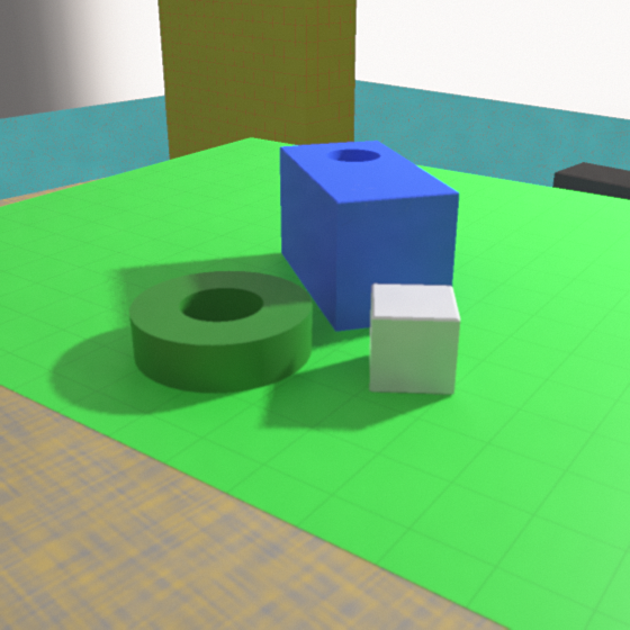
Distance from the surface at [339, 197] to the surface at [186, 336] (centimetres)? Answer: 8.2 cm
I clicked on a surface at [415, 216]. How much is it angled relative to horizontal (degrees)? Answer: 90°
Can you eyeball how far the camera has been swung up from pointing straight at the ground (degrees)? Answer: 65°
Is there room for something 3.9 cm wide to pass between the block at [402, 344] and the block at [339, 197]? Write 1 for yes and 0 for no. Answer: 0
